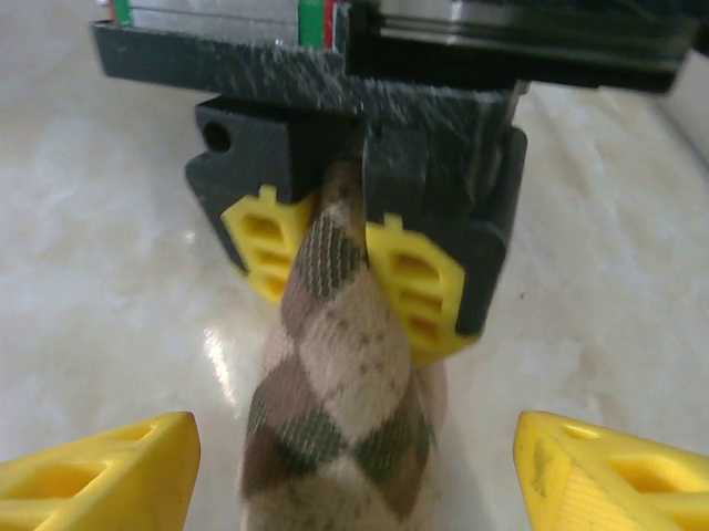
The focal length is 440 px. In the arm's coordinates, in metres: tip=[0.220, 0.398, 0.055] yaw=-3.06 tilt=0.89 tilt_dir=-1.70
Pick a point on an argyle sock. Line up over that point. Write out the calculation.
Argyle sock: at (332, 387)
Where the gripper would land: (357, 434)
Gap right in the image ~ -0.007 m
Gap up in the image ~ 0.008 m
Image right, in the arm's axes = (cos(yaw), sin(yaw)) = (cos(-3.06), sin(-3.06)) = (-0.997, -0.082)
Image up, in the arm's axes = (-sin(yaw), cos(yaw)) = (0.082, -0.997)
Move = gap right * image right + gap up * image up = -0.007 * (-0.997, -0.082) + 0.008 * (0.082, -0.997) = (0.008, -0.007) m
Target = tip + move = (0.220, 0.398) + (0.008, -0.007) = (0.228, 0.391) m
Length of the move = sqrt(0.008**2 + (-0.007)**2) = 0.011 m
Already lined up (within 0.02 m)? 0.011 < 0.02, so yes
